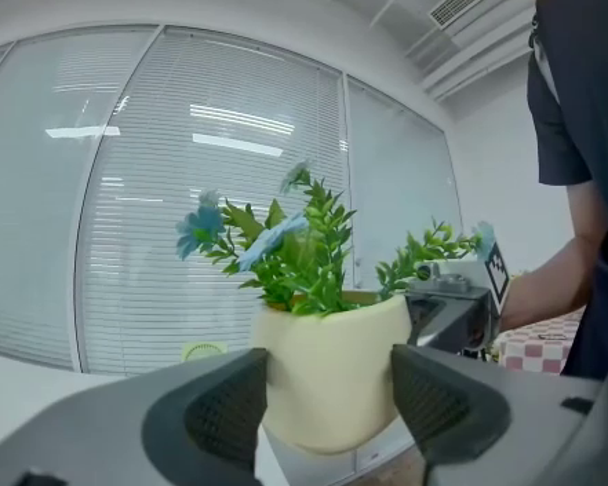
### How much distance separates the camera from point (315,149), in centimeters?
I'd estimate 80.8 centimeters.

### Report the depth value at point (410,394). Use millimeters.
That's 66 millimeters.

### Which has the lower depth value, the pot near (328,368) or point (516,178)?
The closer one is the pot near (328,368).

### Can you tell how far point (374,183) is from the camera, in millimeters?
That's 870 millimeters.

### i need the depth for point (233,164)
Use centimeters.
Its depth is about 70.4 centimeters.

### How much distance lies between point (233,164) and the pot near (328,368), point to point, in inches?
Estimated: 29.8 inches.

